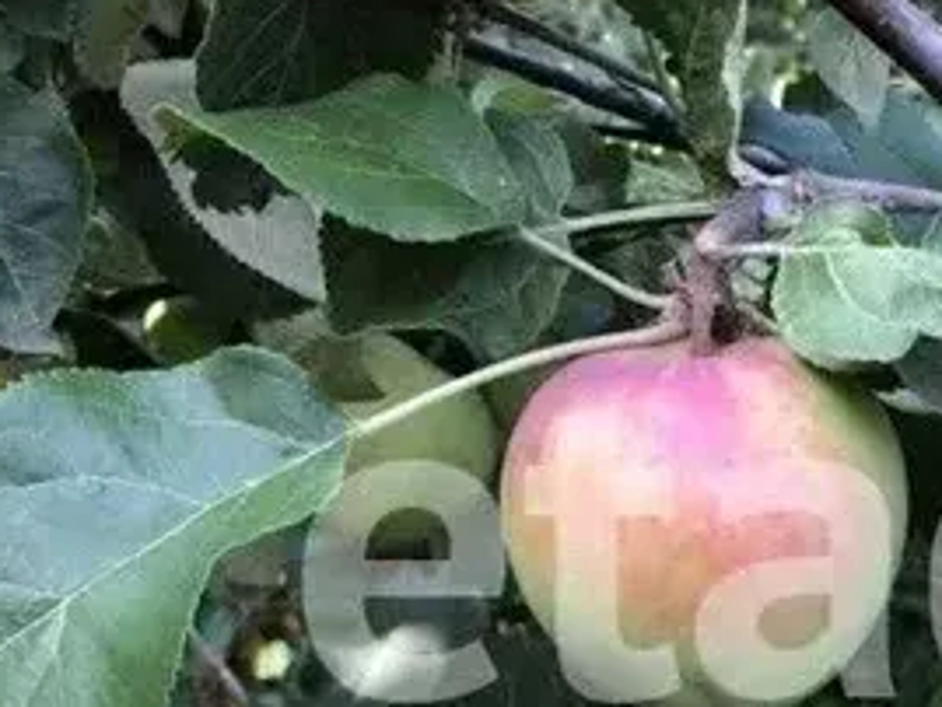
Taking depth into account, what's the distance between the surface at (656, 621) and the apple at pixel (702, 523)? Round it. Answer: ~1 in
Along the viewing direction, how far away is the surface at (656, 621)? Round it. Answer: The depth is 22 in.
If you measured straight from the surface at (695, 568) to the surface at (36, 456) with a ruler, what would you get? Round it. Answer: Roughly 4 in in a straight line.
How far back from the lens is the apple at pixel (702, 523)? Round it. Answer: I'd say 22 in.
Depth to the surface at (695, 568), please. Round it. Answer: 22 in from the camera.
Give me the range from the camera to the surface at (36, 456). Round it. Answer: 20 in, roughly.
